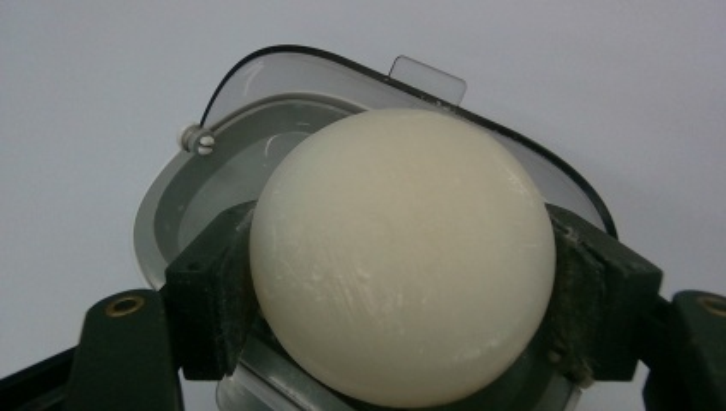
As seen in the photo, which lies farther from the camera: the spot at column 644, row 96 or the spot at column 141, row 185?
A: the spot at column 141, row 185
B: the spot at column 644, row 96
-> A
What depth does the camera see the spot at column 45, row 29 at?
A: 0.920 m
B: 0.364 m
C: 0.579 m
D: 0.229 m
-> D
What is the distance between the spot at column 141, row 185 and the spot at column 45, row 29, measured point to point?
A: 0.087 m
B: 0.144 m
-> B
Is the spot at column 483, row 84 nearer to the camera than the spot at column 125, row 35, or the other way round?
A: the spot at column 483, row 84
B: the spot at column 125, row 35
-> A
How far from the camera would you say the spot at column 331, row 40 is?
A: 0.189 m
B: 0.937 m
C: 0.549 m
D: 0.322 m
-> A
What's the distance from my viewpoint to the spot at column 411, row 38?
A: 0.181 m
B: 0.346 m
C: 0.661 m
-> A
